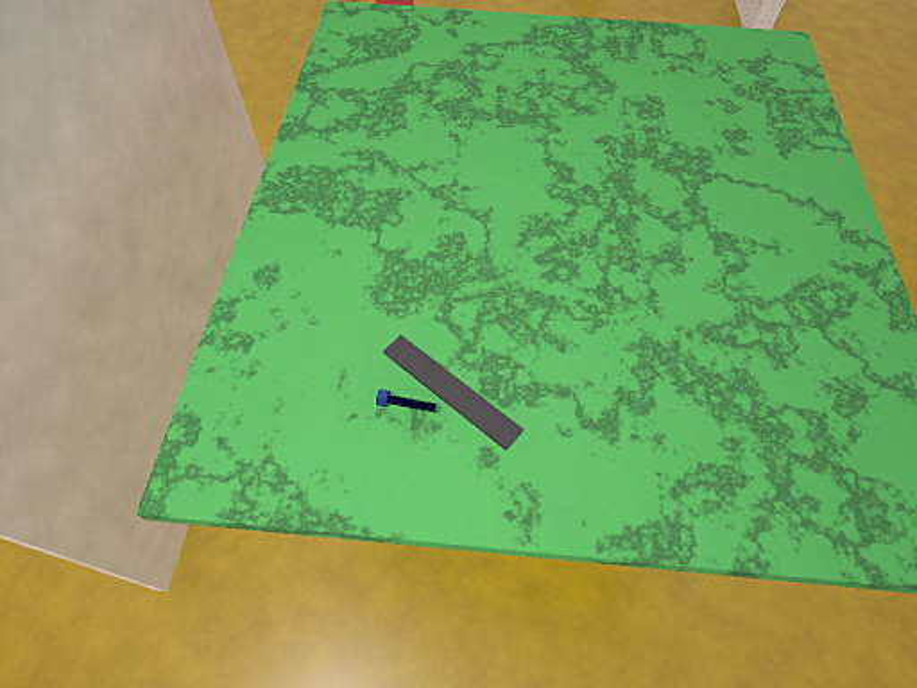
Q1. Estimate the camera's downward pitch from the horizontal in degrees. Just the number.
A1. 59

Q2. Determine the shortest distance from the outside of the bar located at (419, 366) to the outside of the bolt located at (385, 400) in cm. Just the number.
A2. 1.1

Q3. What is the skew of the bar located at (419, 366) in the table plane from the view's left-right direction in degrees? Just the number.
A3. 41

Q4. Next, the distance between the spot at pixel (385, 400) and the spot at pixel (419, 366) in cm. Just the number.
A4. 6.3

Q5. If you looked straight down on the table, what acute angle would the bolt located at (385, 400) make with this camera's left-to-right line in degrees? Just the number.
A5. 11

